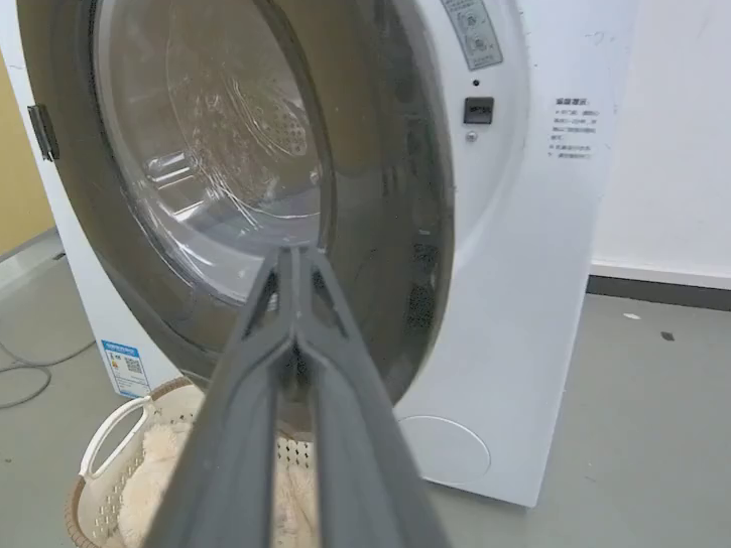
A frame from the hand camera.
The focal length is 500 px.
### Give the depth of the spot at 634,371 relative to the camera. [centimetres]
85.4 centimetres.

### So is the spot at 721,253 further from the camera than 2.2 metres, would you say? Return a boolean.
False

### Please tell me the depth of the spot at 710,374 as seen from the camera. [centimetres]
84.8 centimetres.

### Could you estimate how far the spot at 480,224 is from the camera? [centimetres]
46.0 centimetres.

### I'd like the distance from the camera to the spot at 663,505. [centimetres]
66.3 centimetres.

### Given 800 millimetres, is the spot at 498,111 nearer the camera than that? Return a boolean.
True

